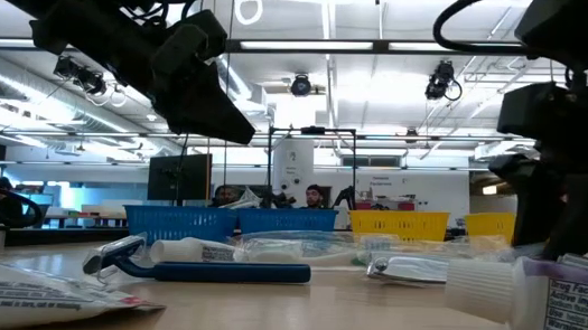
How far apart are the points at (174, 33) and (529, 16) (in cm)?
28.9
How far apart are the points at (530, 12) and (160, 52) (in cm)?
30.0
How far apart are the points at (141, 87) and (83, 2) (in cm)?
8.6
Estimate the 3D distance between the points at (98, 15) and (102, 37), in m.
0.021
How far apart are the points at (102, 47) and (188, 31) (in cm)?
10.6
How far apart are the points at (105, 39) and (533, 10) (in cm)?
37.7
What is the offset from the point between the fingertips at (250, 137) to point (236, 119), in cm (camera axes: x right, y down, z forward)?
-0.7, -1.5, -2.8
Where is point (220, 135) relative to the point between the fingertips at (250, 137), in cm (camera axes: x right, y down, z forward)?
-3.5, -0.2, 0.5
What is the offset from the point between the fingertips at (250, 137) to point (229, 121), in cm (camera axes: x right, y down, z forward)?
-1.4, -1.2, -3.2
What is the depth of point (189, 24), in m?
0.307
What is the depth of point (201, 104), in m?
0.362
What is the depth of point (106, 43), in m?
0.344
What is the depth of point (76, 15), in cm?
33.5
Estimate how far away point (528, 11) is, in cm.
30.1
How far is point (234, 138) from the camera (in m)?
0.414
